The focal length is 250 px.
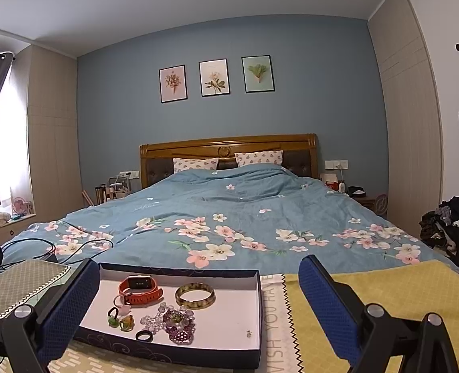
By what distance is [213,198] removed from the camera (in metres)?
1.451

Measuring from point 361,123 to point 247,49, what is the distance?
1.404m

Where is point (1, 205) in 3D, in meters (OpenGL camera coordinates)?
(-2.381, -0.191, -1.749)

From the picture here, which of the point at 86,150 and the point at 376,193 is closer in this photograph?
the point at 376,193

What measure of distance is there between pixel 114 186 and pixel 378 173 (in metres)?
2.919

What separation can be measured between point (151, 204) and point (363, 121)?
2231mm

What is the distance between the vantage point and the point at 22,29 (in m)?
1.403

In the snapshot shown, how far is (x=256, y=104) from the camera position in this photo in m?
2.380

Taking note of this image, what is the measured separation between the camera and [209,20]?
230.8cm

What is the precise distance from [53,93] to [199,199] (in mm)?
2311

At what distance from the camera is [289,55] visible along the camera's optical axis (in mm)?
2266

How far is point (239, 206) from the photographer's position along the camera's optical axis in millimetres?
1328

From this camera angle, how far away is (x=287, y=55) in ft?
7.442

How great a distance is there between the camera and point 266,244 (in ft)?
2.665

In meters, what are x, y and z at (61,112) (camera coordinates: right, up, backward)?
(-1.964, 0.906, -2.336)

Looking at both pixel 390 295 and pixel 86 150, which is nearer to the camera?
pixel 390 295

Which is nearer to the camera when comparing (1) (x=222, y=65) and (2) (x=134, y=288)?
(2) (x=134, y=288)

